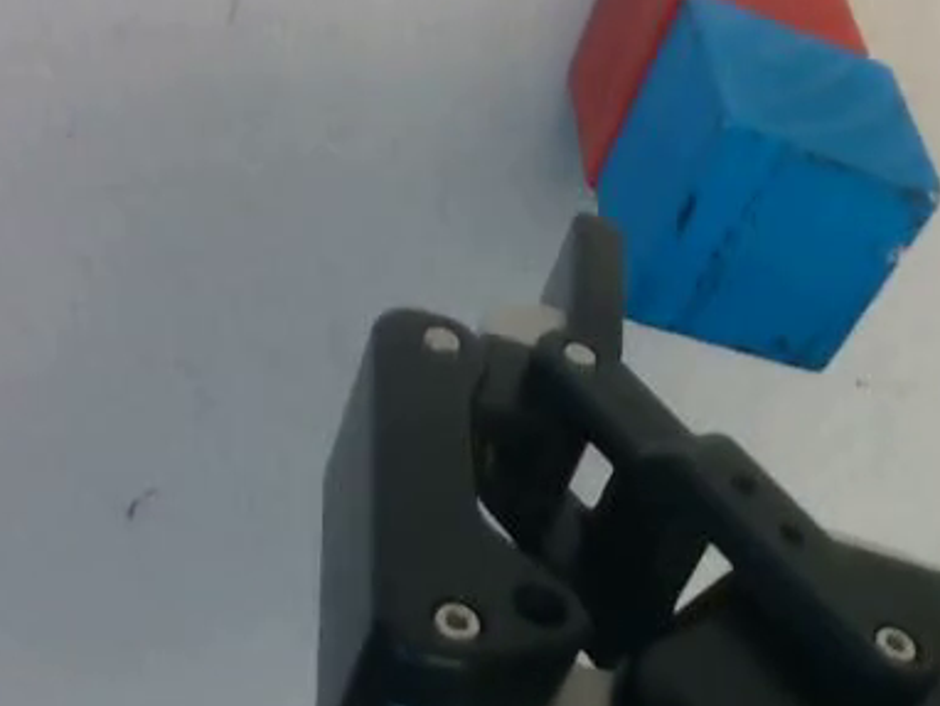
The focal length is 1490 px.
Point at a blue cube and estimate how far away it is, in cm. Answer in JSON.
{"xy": [766, 173], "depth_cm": 28.2}
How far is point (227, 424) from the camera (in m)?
0.441
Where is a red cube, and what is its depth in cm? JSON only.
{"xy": [636, 20], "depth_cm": 32.4}
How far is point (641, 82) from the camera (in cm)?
31.9
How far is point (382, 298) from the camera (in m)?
0.414
